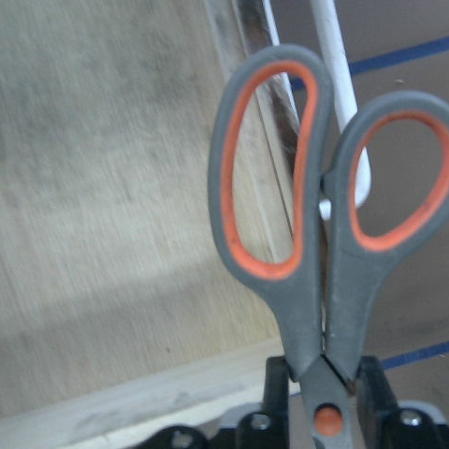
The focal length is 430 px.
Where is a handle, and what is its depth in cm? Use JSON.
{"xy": [289, 284], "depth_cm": 13.9}
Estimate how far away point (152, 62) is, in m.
0.225
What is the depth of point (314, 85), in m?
0.129
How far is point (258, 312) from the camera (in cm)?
24.8
